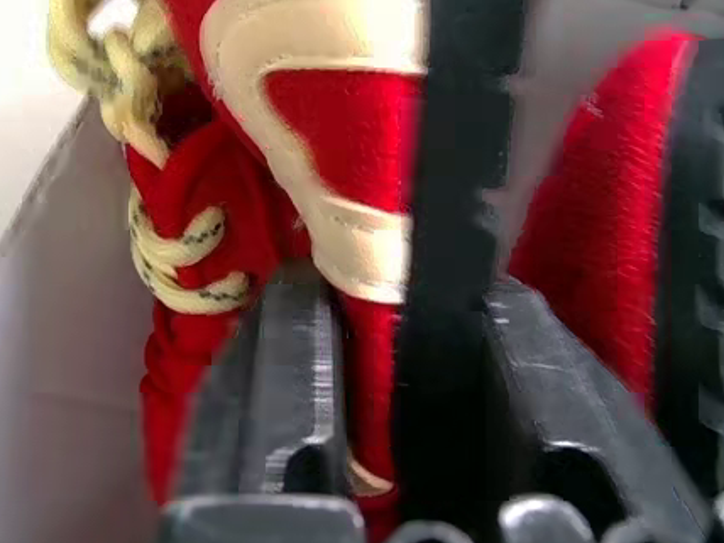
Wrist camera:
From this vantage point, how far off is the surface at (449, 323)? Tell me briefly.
It's about 73mm away.
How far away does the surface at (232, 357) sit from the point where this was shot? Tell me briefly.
I'd estimate 70mm.
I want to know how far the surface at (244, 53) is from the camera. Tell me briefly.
Depth: 72mm.
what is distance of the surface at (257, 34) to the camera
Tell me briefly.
About 69mm from the camera.
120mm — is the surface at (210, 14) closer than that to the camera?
Yep
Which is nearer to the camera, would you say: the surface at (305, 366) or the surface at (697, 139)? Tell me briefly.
The surface at (305, 366) is nearer the lens.
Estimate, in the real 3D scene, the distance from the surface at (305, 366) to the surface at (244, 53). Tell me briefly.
Somewhere around 34mm.
